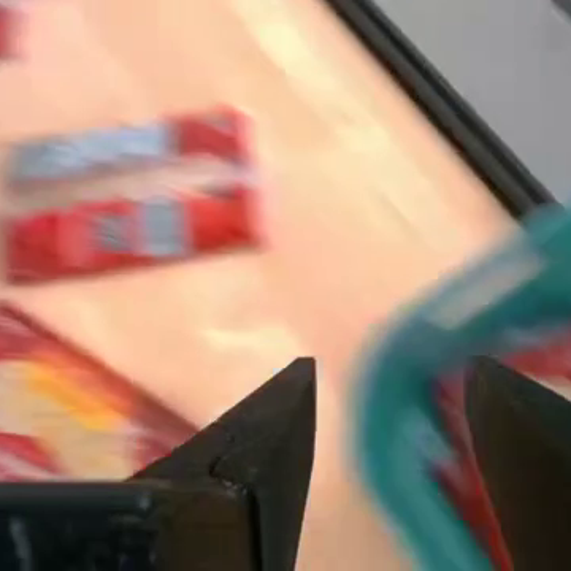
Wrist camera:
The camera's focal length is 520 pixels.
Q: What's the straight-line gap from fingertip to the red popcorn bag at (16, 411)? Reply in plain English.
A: The distance separating the red popcorn bag at (16, 411) from the fingertips is 247 mm.
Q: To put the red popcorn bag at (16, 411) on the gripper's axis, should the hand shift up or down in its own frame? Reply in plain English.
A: In the end effector's frame, the vertical direction toward the red popcorn bag at (16, 411) is down.
